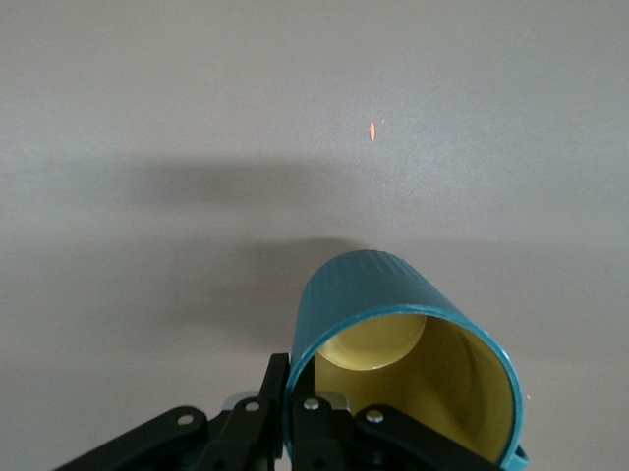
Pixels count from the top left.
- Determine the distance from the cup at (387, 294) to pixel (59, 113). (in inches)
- 9.8 in
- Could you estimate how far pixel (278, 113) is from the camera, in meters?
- 0.246 m
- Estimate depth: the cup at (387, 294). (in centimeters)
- 13.5 cm
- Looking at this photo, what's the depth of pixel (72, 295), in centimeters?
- 27.0 cm
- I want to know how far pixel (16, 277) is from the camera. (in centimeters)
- 26.8 cm
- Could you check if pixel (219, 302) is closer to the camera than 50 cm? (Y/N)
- Y
